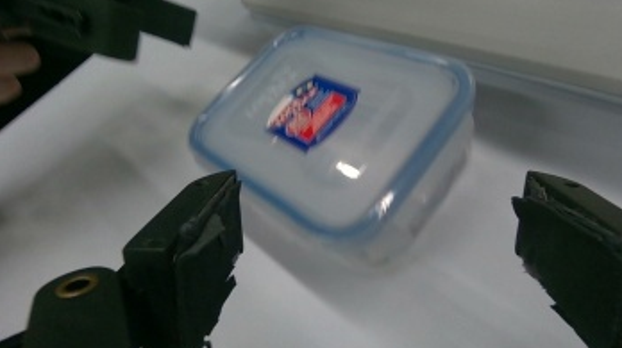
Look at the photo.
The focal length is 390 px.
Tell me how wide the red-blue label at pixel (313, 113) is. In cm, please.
3 centimeters
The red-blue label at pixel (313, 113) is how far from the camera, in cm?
17 centimeters
